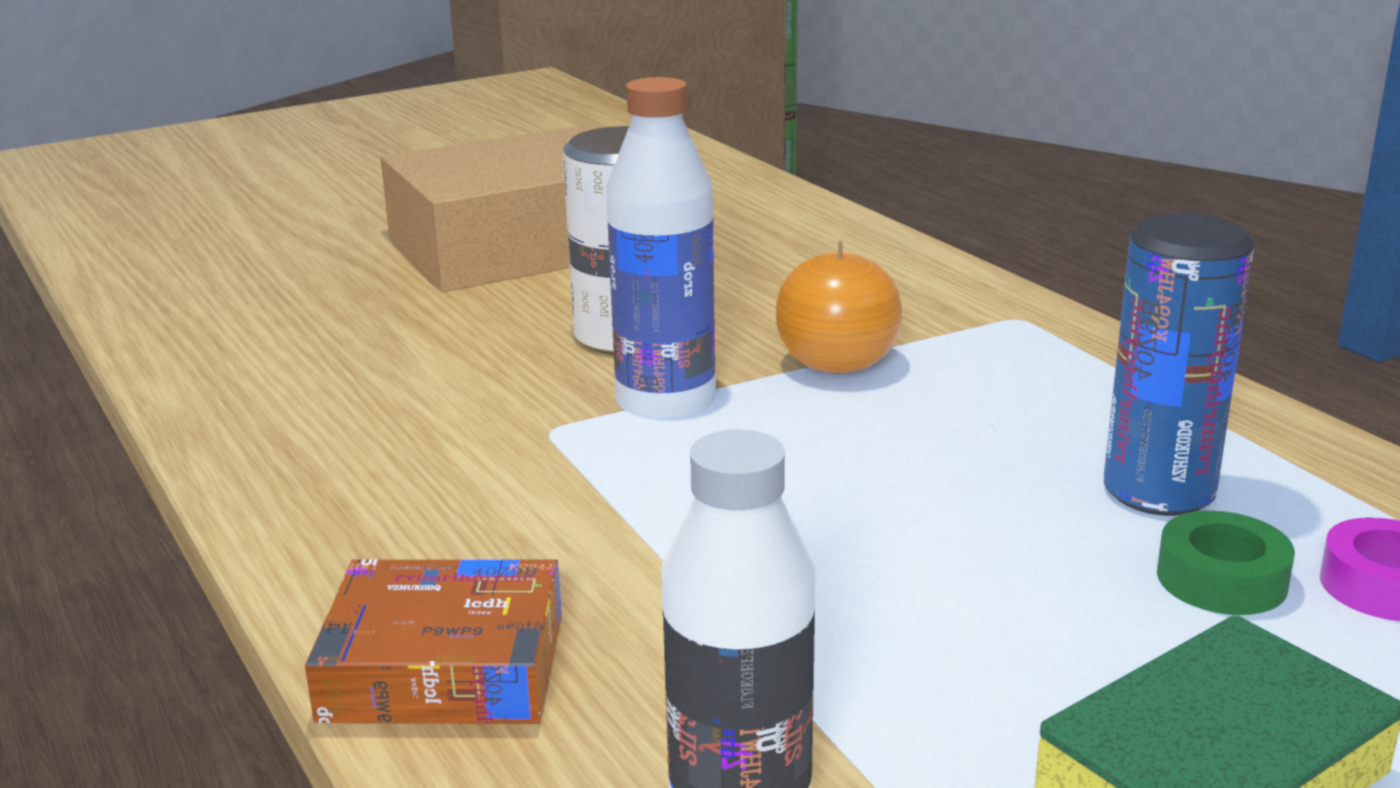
The depth of the bottle at (739, 624) is 47.4 cm.
Of the pair the can at (1176, 361) and the spot at (517, 122), the one farther out is the spot at (517, 122).
Seen from the camera, of the box at (437, 642) and the spot at (791, 112) the further one is the spot at (791, 112).
Relative to the camera, the spot at (1117, 377) sits at a depth of 70.5 cm.
From the viewpoint of this photo, the spot at (487, 46) is 192.1 cm away.
The depth of the spot at (1038, 784) is 53.5 cm.
